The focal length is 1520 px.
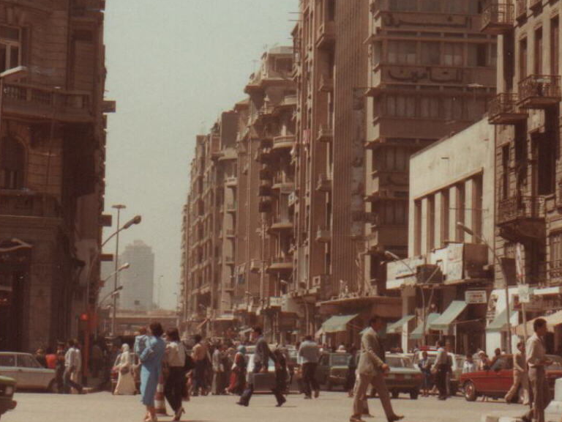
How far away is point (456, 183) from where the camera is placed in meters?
72.5

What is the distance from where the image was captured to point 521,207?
58.1 m

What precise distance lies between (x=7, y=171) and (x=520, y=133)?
69.0ft

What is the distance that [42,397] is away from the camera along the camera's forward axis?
41.3 m

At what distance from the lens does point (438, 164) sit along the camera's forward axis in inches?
3000

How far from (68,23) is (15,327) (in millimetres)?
10837

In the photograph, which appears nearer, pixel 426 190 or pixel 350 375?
pixel 350 375

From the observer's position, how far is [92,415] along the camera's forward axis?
3116 centimetres

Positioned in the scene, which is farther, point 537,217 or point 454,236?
point 454,236

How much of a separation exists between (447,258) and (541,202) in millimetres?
14040

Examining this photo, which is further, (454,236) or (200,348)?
(454,236)

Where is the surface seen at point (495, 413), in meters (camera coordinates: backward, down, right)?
(-30.75, 4.06, 4.31)

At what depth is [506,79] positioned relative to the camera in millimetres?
64287

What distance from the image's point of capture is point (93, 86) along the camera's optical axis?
60.3 metres

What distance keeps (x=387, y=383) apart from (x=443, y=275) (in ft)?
88.8

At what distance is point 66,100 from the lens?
5197cm

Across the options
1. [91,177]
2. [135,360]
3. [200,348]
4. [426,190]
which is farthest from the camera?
[426,190]

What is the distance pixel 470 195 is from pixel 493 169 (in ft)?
16.0

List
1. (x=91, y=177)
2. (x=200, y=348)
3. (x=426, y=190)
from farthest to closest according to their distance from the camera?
1. (x=426, y=190)
2. (x=91, y=177)
3. (x=200, y=348)

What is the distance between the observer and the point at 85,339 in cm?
5581

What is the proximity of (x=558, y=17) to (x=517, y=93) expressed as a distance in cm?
433

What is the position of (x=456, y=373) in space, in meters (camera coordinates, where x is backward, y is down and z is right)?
(-56.70, 6.00, 6.52)

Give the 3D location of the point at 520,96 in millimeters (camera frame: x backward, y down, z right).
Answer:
(-57554, -4341, 9089)
